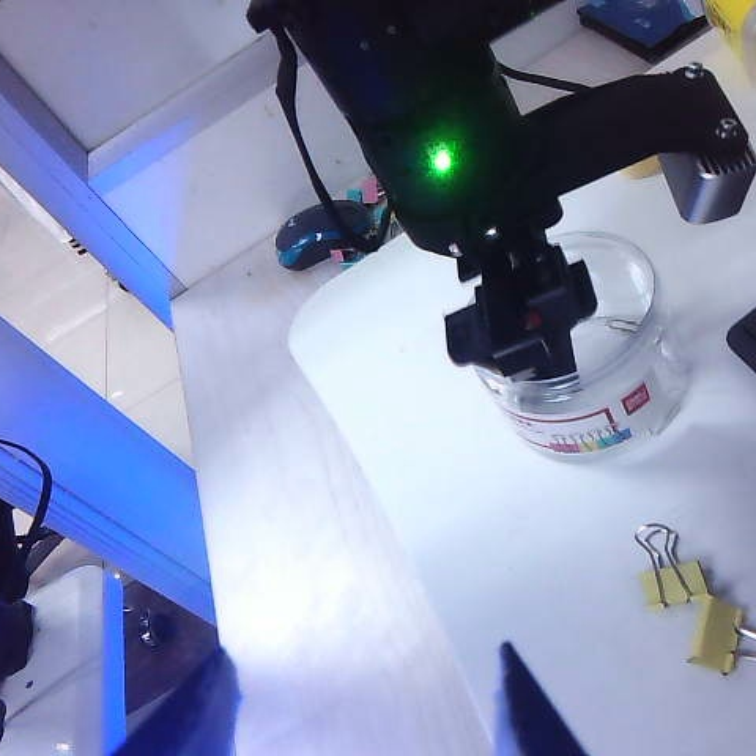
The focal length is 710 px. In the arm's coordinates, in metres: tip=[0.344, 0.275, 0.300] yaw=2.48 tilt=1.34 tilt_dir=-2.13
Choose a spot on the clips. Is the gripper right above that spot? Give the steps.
Clips: at (715, 637)
Spot straight below the gripper: below the picture
Error right in the picture ≈ 0.040 m
Error up in the picture ≈ 0.085 m
Picture right, in the arm's axes = (cos(yaw), sin(yaw)) = (cos(2.48), sin(2.48)) = (-0.789, 0.614)
Picture up, in the arm's axes = (-sin(yaw), cos(yaw)) = (-0.614, -0.789)
Move = error right × picture right + error up × picture up = 0.040 × (-0.789, 0.614) + 0.085 × (-0.614, -0.789) = (-0.084, -0.043) m
Target = tip + move = (0.344, 0.275) + (-0.084, -0.043) = (0.260, 0.232) m
Distance to move = √((-0.084)² + (-0.043)²) = 0.094 m
Lined up (within 0.02 m)? 0.094 ≥ 0.02, so no
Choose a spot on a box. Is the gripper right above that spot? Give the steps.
Box: at (602, 380)
Spot straight below the gripper: below the picture
Error right in the picture ≈ 0.022 m
Error up in the picture ≈ 0.177 m
Picture right, in the arm's axes = (cos(yaw), sin(yaw)) = (cos(2.48), sin(2.48)) = (-0.789, 0.614)
Picture up, in the arm's axes = (-sin(yaw), cos(yaw)) = (-0.614, -0.789)
Move = error right × picture right + error up × picture up = 0.022 × (-0.789, 0.614) + 0.177 × (-0.614, -0.789) = (-0.126, -0.126) m
Target = tip + move = (0.344, 0.275) + (-0.126, -0.126) = (0.218, 0.149) m
Distance to move = √((-0.126)² + (-0.126)²) = 0.178 m
Lined up (within 0.02 m)? 0.178 ≥ 0.02, so no
